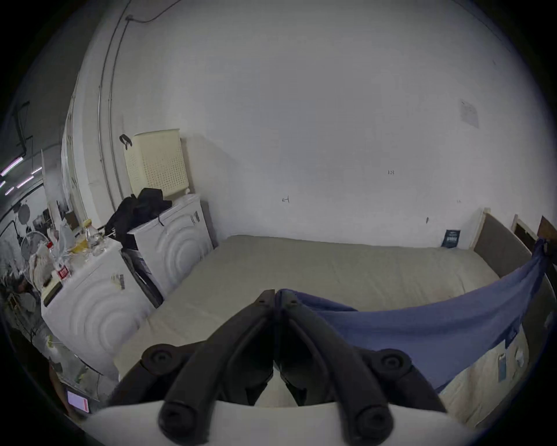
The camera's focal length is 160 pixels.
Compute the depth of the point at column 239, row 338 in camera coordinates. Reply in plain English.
From the lens, the point at column 239, row 338 is about 2.4 inches away.
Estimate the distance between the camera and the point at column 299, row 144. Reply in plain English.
Looking through the camera, the point at column 299, row 144 is about 34.0 inches away.
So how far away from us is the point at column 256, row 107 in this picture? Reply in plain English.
The point at column 256, row 107 has a depth from the camera of 32.3 inches.
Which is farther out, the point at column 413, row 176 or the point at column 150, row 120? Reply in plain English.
Given the point at column 413, row 176 and the point at column 150, row 120, the farther one from the lens is the point at column 150, row 120.
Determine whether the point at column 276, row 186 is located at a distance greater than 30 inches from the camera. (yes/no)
Yes.
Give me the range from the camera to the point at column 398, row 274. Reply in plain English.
The camera sees the point at column 398, row 274 at a depth of 26.8 inches.
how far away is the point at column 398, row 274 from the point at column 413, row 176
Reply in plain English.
The real-world distance between the point at column 413, row 176 and the point at column 398, row 274 is approximately 22.6 inches.
